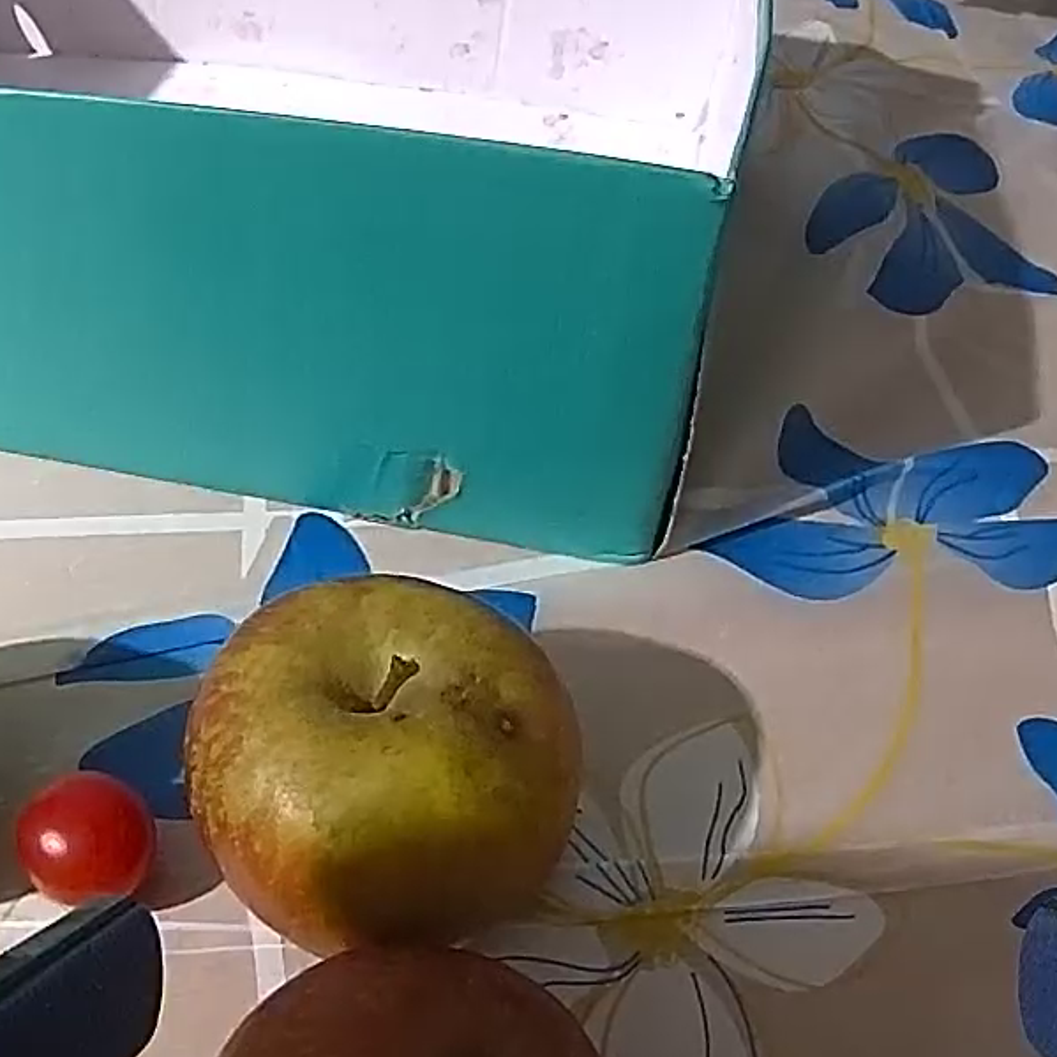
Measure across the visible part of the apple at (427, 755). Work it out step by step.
Physical span ≈ 6.9 cm
Edges: (185, 781), (580, 740)
Span in pixels = √((580 - 185)² + (781 - 740)²) = 397 px
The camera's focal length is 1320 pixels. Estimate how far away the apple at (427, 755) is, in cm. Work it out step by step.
Depth = focal length · physical span / span in pixels = 1320 · 6.9 / 397 = 22.9 cm
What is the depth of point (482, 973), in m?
0.20
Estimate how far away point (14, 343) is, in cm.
28.1
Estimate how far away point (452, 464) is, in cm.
29.5
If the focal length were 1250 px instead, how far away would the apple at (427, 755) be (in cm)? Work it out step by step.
Depth = focal length · physical span / span in pixels = 1250 · 6.9 / 397 = 21.7 cm
